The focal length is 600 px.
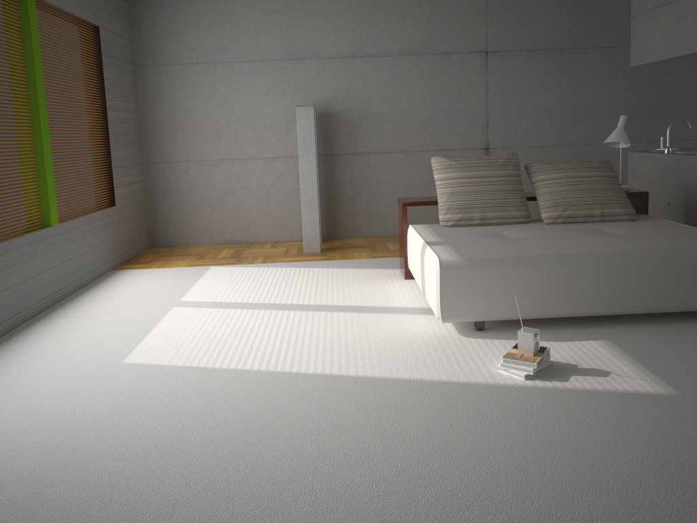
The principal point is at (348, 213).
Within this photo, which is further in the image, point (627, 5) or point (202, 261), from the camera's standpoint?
point (627, 5)

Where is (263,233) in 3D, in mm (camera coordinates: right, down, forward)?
(-1107, 260, 7863)

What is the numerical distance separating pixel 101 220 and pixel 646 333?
514 cm

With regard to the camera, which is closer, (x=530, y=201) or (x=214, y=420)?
(x=214, y=420)

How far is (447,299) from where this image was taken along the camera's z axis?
3.92 metres

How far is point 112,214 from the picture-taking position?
259 inches

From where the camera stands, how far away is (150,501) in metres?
2.27

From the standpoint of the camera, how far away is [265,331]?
4.20 metres

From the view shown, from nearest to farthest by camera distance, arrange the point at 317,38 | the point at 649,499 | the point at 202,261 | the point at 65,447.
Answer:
the point at 649,499 < the point at 65,447 < the point at 202,261 < the point at 317,38

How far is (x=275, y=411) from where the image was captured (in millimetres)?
2976

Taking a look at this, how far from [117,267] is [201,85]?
2.51m

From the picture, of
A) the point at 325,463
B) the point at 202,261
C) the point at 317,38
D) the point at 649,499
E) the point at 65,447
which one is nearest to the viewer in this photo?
the point at 649,499

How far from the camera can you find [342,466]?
8.06 feet

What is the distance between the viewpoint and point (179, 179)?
7.75m

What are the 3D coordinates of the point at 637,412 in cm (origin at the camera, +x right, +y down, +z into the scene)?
(135, 93, 281)

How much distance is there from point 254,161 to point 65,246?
112 inches

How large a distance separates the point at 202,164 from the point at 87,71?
1.89 meters

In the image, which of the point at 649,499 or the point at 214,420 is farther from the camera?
the point at 214,420

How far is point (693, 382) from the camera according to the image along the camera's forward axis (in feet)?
10.2

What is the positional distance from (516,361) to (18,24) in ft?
15.1

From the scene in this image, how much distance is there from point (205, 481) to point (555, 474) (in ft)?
4.51

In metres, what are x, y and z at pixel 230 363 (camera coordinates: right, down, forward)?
(-0.72, 0.91, 3.65)

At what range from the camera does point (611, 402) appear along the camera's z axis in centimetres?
293
